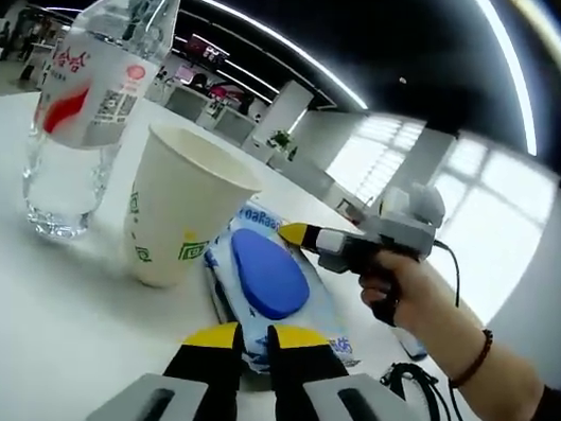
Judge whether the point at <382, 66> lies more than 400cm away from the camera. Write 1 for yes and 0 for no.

0

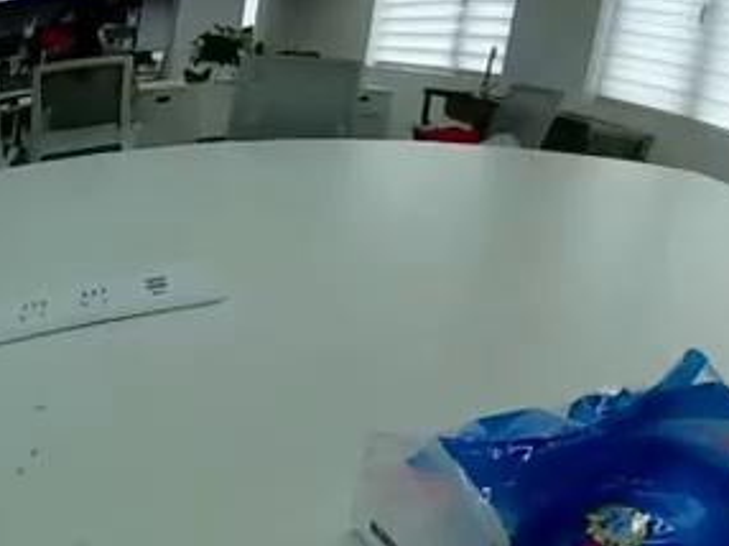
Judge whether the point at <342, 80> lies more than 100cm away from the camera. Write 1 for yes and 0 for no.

1

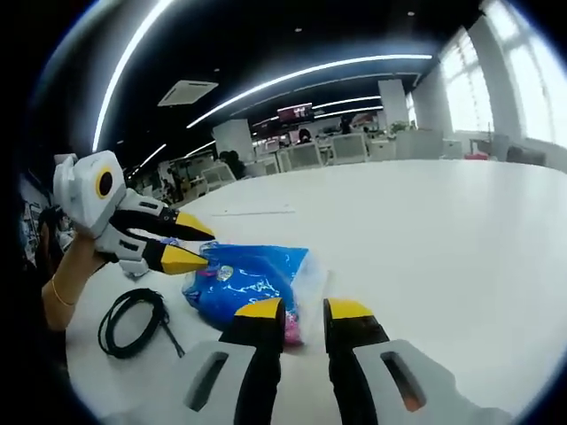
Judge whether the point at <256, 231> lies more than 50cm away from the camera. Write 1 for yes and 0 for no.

0

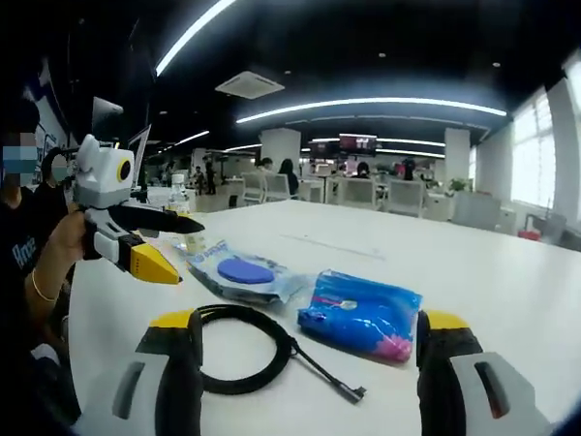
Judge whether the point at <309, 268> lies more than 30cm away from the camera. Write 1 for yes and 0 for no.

1

